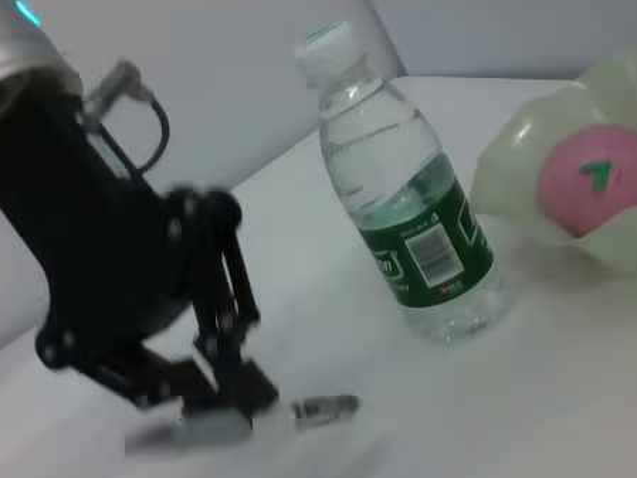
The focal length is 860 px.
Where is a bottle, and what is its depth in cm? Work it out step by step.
Pixel: (396, 185)
Edges: (319, 30), (471, 333)
Size in pixels = √((471 − 319)² + (333 − 30)²) = 339 px
Physical size ≈ 17.7 cm
Depth = focal length × physical size ÷ size in pixels = 860 × 17.7 ÷ 339 = 44.9 cm
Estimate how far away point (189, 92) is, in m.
0.842
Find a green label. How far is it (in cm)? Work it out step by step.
Pixel: (434, 256)
Edges: (384, 276), (479, 228)
Size in pixels = √((479 − 384)² + (276 − 228)²) = 106 px
Physical size ≈ 5.5 cm
Depth = focal length × physical size ÷ size in pixels = 860 × 5.5 ÷ 106 = 44.6 cm
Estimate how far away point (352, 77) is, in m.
0.413
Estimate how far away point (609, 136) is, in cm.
45.3
